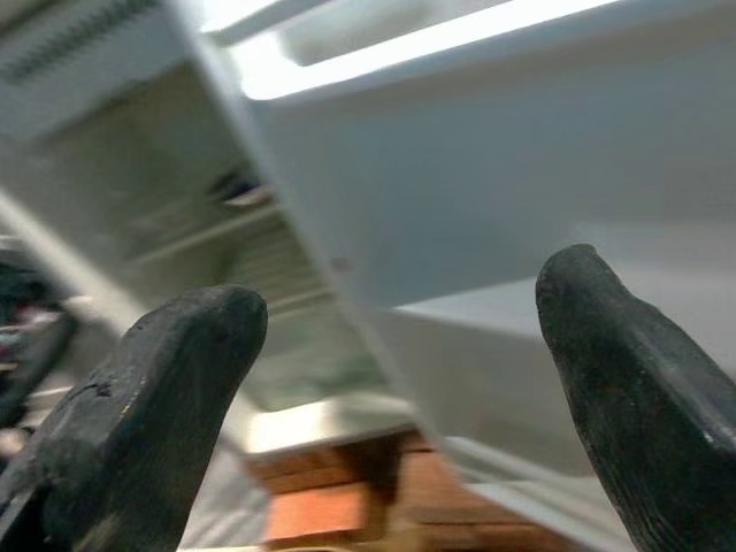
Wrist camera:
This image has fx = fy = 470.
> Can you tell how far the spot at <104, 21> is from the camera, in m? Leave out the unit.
0.502
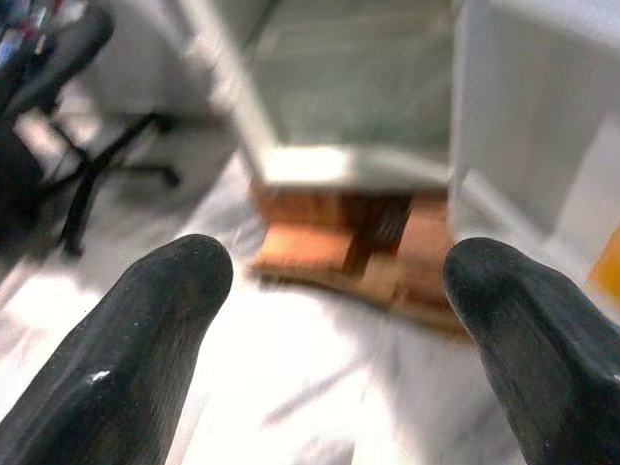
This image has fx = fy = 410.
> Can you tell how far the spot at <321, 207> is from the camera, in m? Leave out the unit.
0.898
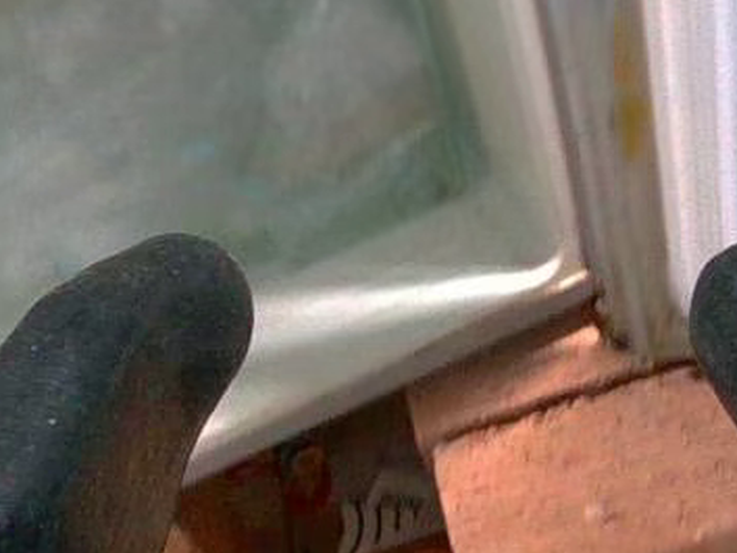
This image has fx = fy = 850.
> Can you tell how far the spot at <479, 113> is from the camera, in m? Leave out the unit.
0.456
